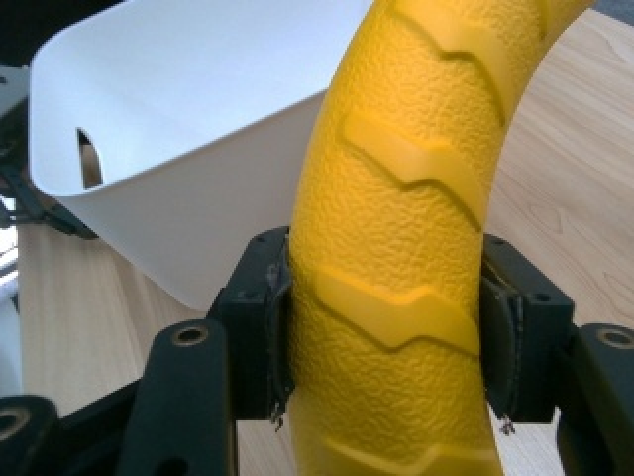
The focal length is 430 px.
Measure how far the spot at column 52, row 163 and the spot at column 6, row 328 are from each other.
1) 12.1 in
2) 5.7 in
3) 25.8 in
1
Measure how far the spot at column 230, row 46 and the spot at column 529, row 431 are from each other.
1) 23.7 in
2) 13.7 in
2
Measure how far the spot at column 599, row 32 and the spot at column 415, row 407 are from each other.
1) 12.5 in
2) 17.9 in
2
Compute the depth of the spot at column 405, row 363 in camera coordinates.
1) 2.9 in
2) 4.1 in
1
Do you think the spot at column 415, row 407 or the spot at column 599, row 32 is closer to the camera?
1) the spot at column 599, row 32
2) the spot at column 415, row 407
2
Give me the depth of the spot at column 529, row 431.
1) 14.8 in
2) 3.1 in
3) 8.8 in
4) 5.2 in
3
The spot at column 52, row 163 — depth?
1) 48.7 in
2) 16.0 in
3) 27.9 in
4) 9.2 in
4
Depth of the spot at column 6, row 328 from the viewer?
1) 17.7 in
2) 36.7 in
1
